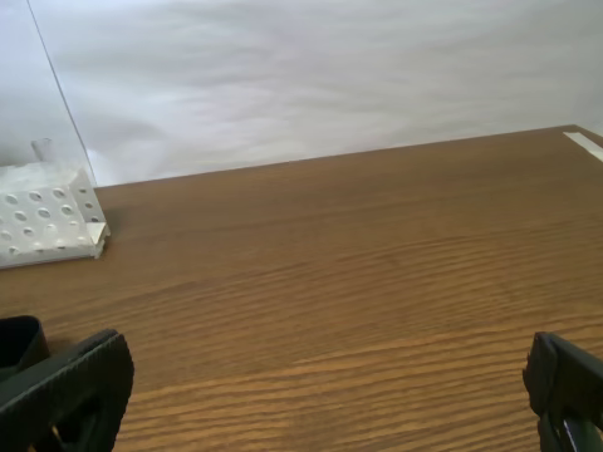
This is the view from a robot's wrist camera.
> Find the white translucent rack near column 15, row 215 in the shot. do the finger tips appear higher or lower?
In the shot, the finger tips appear lower than the white translucent rack near column 15, row 215.
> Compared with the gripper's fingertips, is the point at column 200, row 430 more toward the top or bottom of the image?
The point at column 200, row 430 is closer to the bottom edge than the gripper's fingertips.
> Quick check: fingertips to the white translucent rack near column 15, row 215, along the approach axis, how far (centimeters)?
I'd say 26 centimeters.
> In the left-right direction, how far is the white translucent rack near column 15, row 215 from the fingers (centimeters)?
Something like 33 centimeters to the left.
